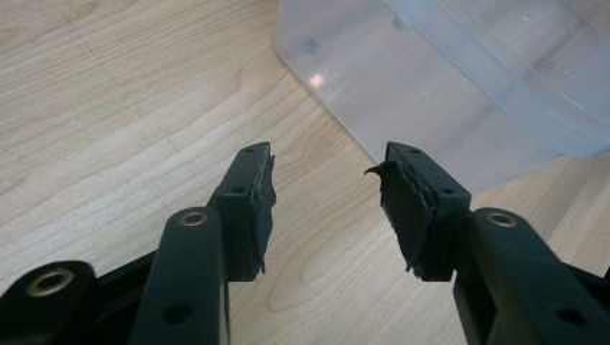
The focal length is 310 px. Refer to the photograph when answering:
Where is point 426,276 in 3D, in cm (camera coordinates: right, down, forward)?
(3.3, 2.8, 8.5)

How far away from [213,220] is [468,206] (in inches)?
2.46

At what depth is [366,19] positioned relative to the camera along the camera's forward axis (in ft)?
0.485

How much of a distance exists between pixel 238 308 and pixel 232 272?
0.082 meters

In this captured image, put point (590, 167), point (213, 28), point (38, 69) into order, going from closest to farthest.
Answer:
point (38, 69), point (213, 28), point (590, 167)

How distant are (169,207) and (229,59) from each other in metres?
0.108

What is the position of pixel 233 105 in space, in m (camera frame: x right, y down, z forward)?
(-0.045, -0.043, 0.199)

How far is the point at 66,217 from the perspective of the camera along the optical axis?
155 millimetres

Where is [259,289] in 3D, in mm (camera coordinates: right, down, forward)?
(-23, 60, 160)

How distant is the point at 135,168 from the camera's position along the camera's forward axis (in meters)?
0.171

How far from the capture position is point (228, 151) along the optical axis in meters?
0.186

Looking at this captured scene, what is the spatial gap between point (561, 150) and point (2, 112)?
26.4 cm

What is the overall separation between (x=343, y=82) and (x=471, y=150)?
80 mm

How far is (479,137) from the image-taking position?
0.456 feet

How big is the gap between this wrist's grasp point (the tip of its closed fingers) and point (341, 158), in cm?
8.9

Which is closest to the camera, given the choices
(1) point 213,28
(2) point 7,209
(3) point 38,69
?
(2) point 7,209

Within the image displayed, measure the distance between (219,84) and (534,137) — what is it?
0.564 feet

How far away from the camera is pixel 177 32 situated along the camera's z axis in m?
0.212

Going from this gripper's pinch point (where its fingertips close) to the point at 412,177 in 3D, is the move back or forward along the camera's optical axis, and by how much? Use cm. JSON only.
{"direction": "back", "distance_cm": 2.2}

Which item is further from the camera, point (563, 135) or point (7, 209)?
point (7, 209)

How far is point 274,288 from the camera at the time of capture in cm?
16.2

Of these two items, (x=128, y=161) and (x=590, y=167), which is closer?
(x=128, y=161)

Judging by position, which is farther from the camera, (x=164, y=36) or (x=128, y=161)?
(x=164, y=36)

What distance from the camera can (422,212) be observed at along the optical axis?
0.267 ft

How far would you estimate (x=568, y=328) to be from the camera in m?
0.047

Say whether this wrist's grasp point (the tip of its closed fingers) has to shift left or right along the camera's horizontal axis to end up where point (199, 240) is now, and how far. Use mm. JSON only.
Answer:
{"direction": "left", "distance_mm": 33}

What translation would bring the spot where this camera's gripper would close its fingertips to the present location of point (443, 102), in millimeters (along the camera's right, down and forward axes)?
(53, -34, 30)
